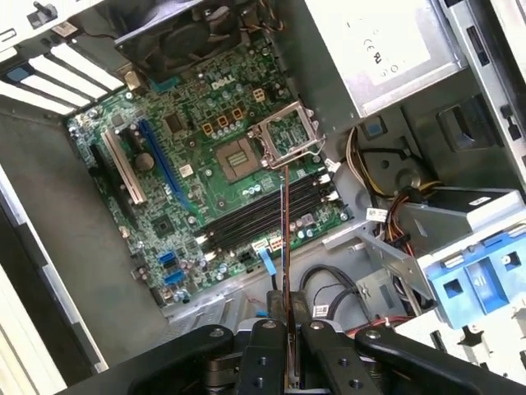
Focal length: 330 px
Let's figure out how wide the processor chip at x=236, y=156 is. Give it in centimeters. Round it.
4cm
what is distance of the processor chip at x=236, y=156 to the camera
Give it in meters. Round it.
0.36m
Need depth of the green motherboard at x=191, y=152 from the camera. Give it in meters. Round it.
0.37m
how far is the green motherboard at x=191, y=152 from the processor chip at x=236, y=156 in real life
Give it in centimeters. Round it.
5cm
